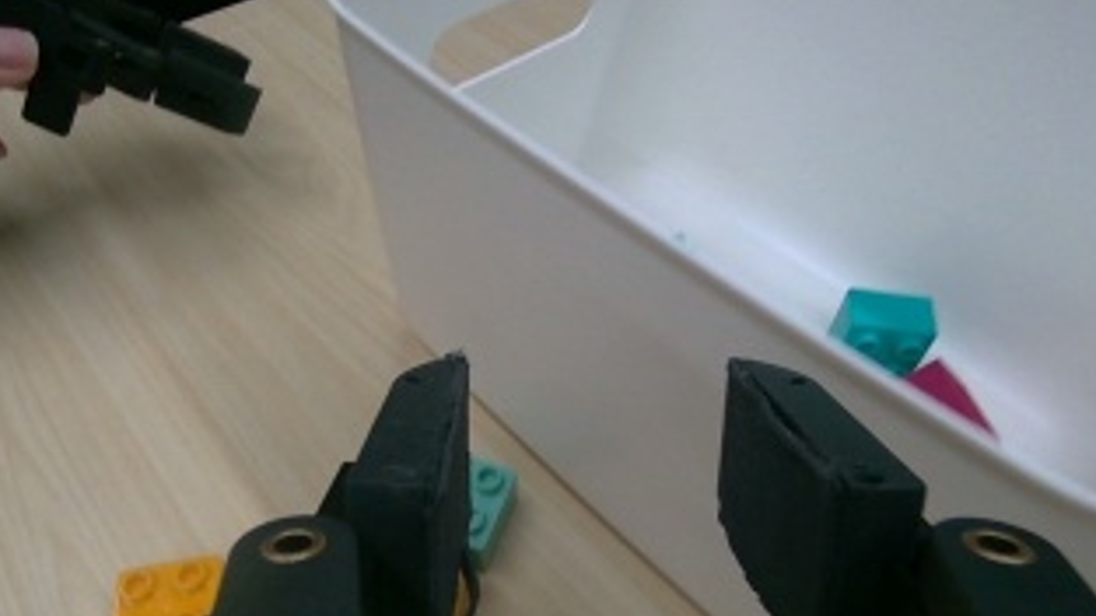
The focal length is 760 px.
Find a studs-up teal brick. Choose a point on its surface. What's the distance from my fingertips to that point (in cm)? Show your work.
Where the fingertips would meet: pixel (590, 425), depth ≈ 11.2 cm
Studs-up teal brick: pixel (884, 323), depth ≈ 28.1 cm
Forward = object depth - fingertip depth = 28.1 - 11.2 = 16.9 cm
Right of the fingertips ≈ 12.3 cm
Down from the fingertips ≈ -2.5 cm
Total distance = √(forward² + right² + down²) = √(16.9² + 12.3² + (-2.5)²) = 21.1 cm
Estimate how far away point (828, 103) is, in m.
0.303
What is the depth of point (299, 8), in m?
0.496
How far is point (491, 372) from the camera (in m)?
0.264
